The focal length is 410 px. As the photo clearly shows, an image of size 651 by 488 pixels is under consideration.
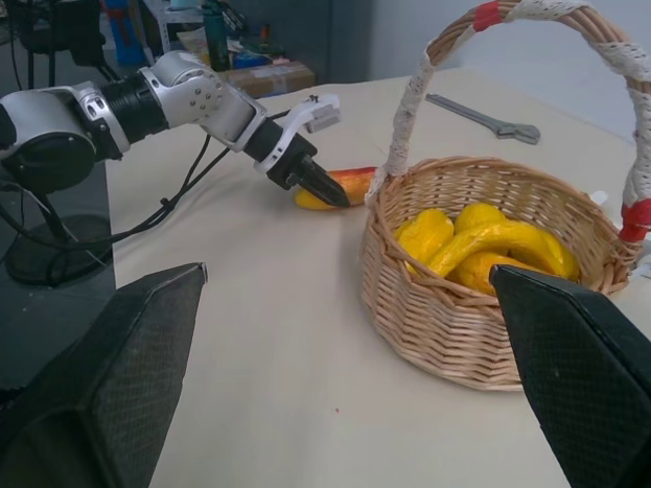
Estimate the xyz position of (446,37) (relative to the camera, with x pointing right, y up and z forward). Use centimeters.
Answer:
(7.9, 13.6, 26.8)

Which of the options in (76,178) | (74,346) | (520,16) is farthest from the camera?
(76,178)

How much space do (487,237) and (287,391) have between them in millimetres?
197

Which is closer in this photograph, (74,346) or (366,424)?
(74,346)

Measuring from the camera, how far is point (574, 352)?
2.77 inches

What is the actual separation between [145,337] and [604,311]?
0.08 meters

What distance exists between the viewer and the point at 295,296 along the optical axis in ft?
1.26

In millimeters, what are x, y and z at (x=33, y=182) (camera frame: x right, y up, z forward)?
(-224, 47, 310)

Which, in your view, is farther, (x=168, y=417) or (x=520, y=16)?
(x=520, y=16)

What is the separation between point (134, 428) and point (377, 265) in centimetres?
26.3

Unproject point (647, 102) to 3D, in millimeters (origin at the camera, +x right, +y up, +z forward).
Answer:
(168, 74, 214)

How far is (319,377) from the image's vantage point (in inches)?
12.52

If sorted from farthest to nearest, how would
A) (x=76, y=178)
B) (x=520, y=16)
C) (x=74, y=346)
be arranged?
(x=76, y=178), (x=520, y=16), (x=74, y=346)

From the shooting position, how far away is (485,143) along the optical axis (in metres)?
0.64

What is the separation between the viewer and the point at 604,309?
70 millimetres

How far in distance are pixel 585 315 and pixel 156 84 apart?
1.208 feet

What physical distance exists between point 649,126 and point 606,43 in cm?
5.0

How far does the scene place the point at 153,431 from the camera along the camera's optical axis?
0.07 metres

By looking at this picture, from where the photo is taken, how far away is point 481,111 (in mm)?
736

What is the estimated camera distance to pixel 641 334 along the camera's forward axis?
0.07 meters

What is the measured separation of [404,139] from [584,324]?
28.7 cm

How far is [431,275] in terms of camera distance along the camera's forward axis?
27.8 centimetres
